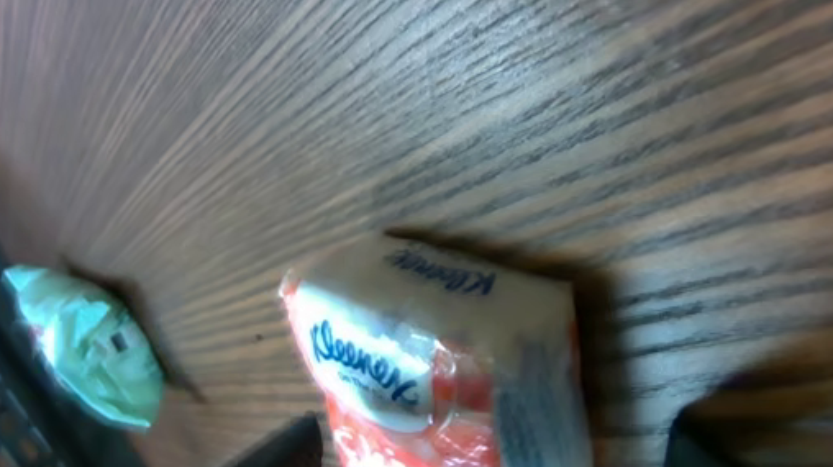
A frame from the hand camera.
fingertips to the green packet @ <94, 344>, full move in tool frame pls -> 0.19 metres to the left, 0.08 metres down, 0.14 metres forward
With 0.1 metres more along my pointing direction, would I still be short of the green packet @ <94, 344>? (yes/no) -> Yes
